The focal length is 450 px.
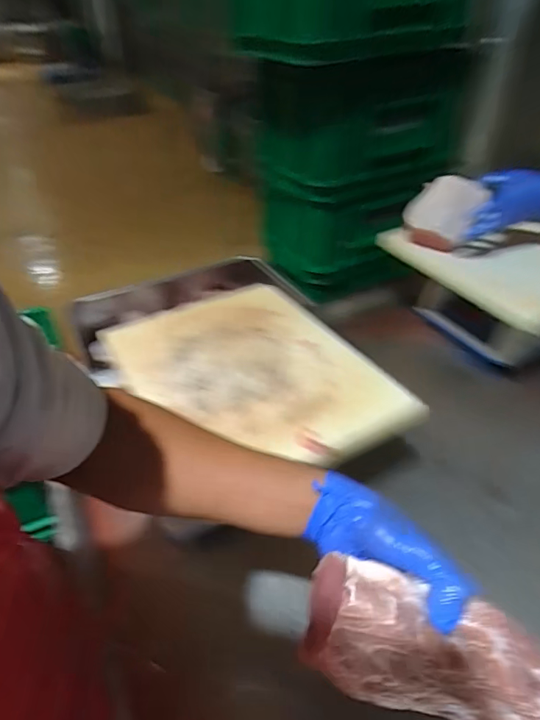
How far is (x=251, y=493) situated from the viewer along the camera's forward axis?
13.60 inches

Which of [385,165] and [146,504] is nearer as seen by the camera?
[146,504]

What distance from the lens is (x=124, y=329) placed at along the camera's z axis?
70.8 centimetres

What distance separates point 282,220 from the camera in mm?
1475

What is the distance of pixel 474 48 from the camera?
1.325 meters

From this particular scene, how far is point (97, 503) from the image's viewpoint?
0.631 meters

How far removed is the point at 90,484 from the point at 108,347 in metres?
0.341

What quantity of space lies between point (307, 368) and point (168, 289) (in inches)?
42.93

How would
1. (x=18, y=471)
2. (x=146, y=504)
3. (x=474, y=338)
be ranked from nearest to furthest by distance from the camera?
(x=18, y=471)
(x=146, y=504)
(x=474, y=338)

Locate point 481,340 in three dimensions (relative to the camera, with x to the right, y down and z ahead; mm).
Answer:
(416, -38, 894)

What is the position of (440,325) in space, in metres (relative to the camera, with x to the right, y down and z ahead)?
(0.364, -0.073, 0.973)

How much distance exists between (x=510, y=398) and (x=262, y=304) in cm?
46.1

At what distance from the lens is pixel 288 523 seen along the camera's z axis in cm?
34.0

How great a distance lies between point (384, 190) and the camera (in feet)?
4.404

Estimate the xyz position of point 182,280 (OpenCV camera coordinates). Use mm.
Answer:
(-314, -281, 1600)

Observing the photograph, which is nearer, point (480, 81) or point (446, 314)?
point (446, 314)

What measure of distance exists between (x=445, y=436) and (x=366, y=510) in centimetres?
47.3

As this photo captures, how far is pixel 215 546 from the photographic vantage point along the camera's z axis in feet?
1.950

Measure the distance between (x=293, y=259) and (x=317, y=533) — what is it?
1.345 metres

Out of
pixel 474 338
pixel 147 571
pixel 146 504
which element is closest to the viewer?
pixel 146 504

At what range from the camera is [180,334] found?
69.5cm

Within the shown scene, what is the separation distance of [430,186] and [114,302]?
1.086m

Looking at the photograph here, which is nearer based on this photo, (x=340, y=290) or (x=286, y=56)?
(x=286, y=56)
